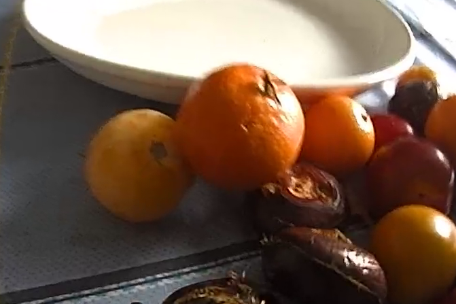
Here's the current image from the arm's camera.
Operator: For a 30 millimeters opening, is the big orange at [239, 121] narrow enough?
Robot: no
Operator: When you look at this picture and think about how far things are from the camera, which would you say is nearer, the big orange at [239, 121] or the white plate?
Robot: the big orange
